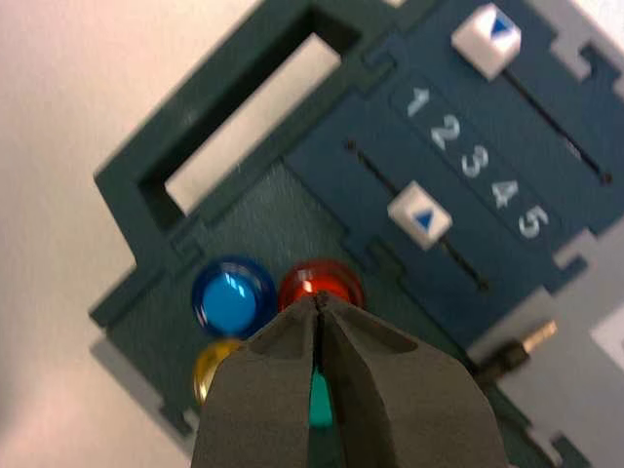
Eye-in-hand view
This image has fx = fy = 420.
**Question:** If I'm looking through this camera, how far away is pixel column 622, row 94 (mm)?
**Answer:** 146

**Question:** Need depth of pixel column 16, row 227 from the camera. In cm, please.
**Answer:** 25.1

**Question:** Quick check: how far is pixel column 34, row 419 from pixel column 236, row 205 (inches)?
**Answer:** 8.9

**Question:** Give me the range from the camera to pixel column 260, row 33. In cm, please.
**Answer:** 15.0

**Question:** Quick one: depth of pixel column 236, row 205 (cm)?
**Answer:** 15.5

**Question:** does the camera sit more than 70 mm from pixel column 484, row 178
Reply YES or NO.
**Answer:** YES

